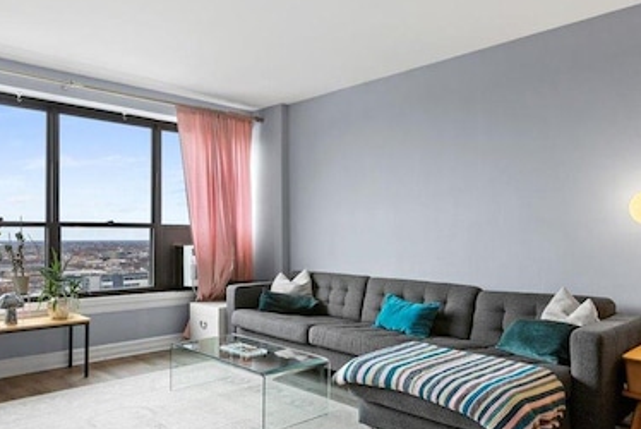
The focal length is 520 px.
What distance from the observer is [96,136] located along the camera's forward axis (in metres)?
4.70

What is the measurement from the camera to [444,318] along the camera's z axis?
3987 millimetres

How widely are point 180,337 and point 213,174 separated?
1.67 m

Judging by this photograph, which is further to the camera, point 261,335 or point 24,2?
point 261,335

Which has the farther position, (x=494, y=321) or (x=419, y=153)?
(x=419, y=153)

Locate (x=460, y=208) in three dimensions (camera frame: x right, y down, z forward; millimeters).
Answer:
(1053, -43, 4322)

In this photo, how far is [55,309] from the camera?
385cm

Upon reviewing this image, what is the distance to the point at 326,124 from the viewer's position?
524 cm

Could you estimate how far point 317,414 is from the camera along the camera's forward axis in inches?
130

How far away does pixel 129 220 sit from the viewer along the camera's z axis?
4.89m

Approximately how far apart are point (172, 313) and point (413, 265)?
2347 millimetres

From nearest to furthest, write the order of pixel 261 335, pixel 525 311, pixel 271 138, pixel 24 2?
pixel 24 2 → pixel 525 311 → pixel 261 335 → pixel 271 138

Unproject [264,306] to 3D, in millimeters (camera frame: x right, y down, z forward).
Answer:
(-508, 808, 4537)

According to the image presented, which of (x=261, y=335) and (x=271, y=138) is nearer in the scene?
(x=261, y=335)

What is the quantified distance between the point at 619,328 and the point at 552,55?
6.28 feet

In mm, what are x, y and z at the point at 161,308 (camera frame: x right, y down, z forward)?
(-1572, 924, 4926)

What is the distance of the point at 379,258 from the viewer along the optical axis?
4.78 meters

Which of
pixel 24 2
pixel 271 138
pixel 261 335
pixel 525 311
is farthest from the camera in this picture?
pixel 271 138

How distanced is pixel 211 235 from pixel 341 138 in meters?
1.59

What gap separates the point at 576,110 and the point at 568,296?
48.7 inches

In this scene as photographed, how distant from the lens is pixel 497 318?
3.76 meters

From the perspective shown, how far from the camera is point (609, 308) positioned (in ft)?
11.4

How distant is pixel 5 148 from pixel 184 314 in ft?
7.54
